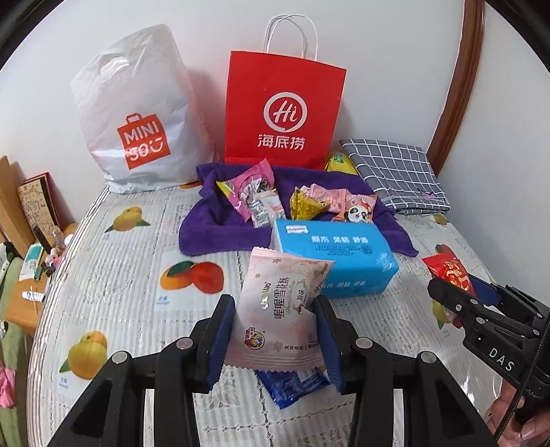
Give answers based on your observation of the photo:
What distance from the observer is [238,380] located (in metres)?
0.173

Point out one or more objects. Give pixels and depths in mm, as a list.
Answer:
- bench (131, 253): 276 mm
- blue wrapper (295, 385): 159 mm
- pale pink snack packet (281, 311): 103 mm

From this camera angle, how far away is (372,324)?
0.243 metres

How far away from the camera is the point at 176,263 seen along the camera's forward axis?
10.82 inches

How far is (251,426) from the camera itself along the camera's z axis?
0.138m

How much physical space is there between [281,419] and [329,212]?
34.0 cm

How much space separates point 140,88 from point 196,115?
0.128 m

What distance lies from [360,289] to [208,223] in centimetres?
21.8

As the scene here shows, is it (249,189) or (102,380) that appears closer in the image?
(102,380)

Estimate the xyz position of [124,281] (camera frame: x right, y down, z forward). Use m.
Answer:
(-0.196, 0.071, 0.237)

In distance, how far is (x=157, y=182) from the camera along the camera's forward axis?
401 millimetres

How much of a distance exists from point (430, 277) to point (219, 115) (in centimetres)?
55.0

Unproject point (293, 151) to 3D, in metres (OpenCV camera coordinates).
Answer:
(0.039, -0.152, 0.456)

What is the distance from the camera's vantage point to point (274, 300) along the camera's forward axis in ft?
0.349

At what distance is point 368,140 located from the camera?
1.824 feet

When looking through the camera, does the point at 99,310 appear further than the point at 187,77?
No

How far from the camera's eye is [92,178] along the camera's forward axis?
471 mm

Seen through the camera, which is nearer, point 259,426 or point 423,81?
point 259,426
